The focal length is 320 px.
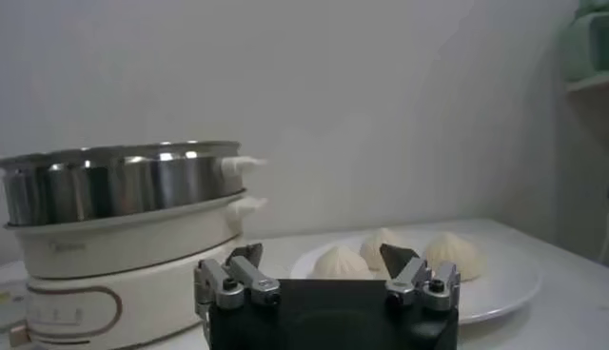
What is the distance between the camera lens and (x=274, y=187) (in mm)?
765

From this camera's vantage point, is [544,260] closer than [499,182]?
Yes

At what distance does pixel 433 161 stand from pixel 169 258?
631 millimetres

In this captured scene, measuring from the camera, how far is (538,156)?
77.1cm

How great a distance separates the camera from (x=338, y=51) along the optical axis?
2.370 feet

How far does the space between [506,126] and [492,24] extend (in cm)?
24.0

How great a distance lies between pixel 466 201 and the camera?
773 mm

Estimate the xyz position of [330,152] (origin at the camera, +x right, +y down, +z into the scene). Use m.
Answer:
(0.054, -0.062, 0.752)

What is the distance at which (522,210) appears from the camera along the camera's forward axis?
2.587 feet

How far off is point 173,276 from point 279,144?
46.7cm

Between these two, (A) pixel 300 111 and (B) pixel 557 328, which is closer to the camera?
(B) pixel 557 328

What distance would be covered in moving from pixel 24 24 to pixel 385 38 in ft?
2.51

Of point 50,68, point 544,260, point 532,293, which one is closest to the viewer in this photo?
point 532,293

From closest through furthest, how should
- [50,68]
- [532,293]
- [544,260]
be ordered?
[532,293] → [544,260] → [50,68]

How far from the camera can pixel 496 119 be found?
74.7 cm

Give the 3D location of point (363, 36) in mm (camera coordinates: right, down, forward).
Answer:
(127, -324, 717)

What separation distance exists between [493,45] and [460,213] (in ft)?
1.32

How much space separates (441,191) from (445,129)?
149 millimetres

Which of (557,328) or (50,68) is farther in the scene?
(50,68)

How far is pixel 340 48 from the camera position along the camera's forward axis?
0.72m

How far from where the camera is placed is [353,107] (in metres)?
0.73

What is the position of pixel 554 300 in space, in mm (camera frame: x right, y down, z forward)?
(279, 137, 354)

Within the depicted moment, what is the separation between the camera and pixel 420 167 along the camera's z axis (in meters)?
0.76
